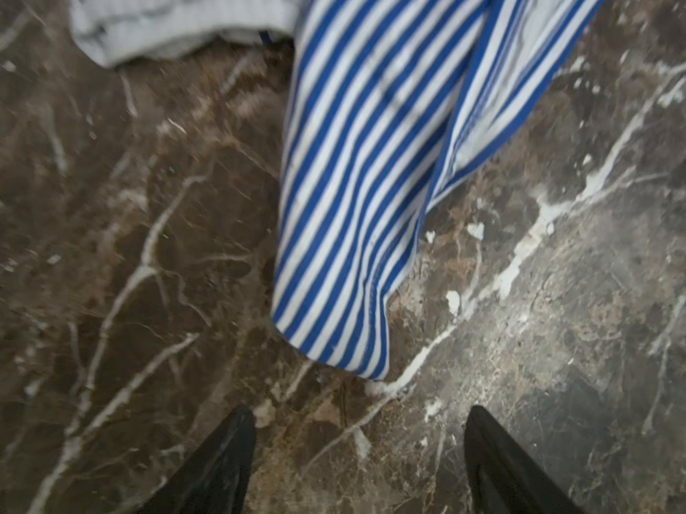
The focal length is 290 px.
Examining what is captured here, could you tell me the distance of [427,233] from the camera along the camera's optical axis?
15.8 cm

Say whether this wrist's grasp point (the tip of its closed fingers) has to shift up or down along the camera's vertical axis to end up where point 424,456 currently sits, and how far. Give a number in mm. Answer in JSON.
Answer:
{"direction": "down", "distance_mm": 48}

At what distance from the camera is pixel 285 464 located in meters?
0.157

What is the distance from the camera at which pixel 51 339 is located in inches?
6.95

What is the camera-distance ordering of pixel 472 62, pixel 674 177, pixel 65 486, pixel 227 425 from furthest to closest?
pixel 65 486
pixel 674 177
pixel 472 62
pixel 227 425

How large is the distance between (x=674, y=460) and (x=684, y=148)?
0.154m

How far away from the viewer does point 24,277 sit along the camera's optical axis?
0.181m

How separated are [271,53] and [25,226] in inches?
6.97

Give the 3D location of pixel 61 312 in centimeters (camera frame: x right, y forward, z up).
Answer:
(-16.3, 17.7, -3.0)

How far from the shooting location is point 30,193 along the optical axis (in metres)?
0.185

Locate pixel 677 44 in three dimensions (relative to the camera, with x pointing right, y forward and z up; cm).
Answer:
(18.8, 15.0, 11.2)

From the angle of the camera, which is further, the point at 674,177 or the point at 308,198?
the point at 674,177

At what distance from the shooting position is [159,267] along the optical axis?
0.173 m

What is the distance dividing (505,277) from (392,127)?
9.6 cm

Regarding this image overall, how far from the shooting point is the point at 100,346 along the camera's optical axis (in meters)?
0.173

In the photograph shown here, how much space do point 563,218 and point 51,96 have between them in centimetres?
31.3

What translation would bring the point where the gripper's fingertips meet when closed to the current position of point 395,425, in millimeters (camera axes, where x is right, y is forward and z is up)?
(23, 57, -34)

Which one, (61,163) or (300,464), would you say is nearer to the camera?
(300,464)

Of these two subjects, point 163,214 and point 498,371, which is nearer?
point 498,371

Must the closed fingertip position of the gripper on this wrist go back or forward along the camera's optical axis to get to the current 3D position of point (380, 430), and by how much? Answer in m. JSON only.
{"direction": "forward", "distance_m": 0.057}

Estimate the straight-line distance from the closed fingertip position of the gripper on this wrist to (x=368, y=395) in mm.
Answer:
63

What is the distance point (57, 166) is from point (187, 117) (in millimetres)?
85

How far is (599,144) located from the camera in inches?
5.95

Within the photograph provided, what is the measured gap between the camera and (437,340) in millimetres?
153

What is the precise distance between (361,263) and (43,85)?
228 mm

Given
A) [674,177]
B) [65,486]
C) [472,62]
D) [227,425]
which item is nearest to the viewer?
[227,425]

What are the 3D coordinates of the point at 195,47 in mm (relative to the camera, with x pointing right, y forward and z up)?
(-89, 180, 120)
